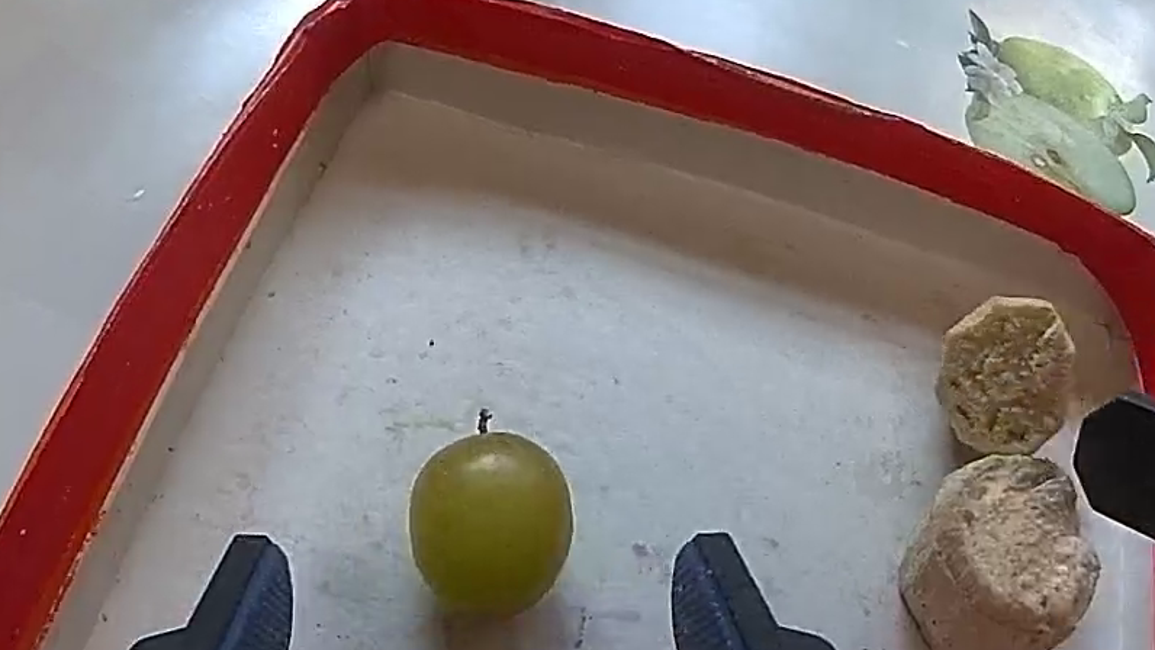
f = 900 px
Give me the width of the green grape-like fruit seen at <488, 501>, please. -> roughly 24 mm
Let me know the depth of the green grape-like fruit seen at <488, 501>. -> roughly 127 mm
